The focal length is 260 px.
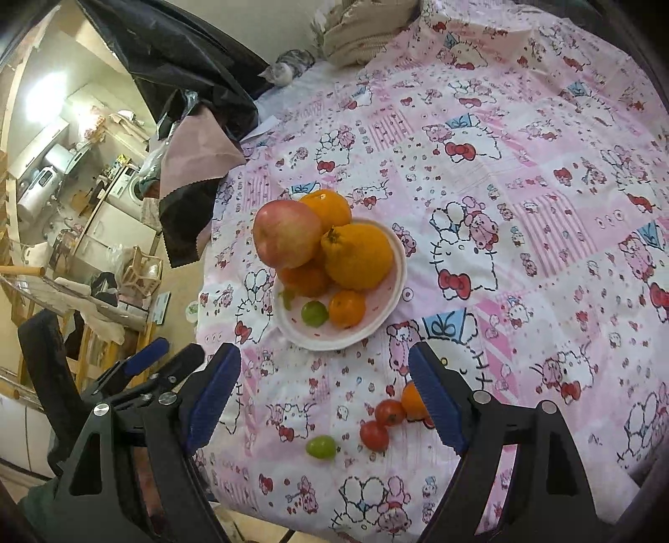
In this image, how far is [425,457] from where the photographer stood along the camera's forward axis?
0.20m

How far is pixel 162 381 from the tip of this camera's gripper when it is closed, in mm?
117

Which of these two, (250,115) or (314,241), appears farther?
(250,115)

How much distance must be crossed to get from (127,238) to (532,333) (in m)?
2.97

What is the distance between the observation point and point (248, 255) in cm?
48.6

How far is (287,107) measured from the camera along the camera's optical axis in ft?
2.61

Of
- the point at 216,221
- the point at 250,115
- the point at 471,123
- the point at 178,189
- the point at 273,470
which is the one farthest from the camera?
the point at 250,115

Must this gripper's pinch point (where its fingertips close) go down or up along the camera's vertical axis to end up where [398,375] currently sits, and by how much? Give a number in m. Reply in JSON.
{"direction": "down", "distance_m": 0.072}

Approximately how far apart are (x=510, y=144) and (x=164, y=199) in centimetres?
70.0

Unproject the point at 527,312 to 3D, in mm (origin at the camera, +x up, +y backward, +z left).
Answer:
(-36, -205, -212)

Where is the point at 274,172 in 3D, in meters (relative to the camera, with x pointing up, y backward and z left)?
(0.247, -0.564, 0.116)

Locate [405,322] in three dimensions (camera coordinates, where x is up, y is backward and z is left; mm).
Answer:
(-52, -286, -94)

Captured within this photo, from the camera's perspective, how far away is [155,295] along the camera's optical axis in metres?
1.85

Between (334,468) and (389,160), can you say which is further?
(389,160)

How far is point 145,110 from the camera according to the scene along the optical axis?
212.3cm

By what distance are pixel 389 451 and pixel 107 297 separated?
2.47 meters

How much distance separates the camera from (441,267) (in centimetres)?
29.3

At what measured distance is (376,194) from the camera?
387mm

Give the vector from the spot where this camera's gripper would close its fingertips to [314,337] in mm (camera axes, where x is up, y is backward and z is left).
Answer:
(-40, -196, 13)

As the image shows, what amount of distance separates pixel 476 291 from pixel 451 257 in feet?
0.18

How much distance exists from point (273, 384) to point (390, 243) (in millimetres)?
250

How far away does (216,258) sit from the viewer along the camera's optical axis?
551 millimetres

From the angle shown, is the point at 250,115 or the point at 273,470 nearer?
the point at 273,470

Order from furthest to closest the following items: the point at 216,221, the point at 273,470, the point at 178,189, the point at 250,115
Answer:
the point at 250,115 > the point at 216,221 > the point at 178,189 > the point at 273,470

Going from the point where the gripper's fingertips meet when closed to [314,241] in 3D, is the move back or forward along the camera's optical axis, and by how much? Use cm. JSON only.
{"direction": "forward", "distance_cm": 14.9}

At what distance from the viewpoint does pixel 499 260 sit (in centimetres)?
24.9

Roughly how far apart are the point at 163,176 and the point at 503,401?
2.470 ft
